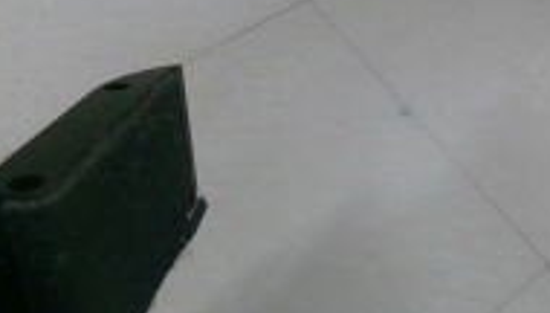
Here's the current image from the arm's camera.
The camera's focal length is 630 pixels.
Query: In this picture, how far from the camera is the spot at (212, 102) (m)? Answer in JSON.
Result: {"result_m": 0.16}
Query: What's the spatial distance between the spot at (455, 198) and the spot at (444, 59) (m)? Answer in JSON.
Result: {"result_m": 0.04}
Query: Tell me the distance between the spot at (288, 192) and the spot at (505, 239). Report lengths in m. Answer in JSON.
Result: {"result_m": 0.05}
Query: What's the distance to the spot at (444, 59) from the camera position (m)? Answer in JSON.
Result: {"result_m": 0.16}
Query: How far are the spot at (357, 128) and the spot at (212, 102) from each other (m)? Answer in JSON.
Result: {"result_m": 0.04}
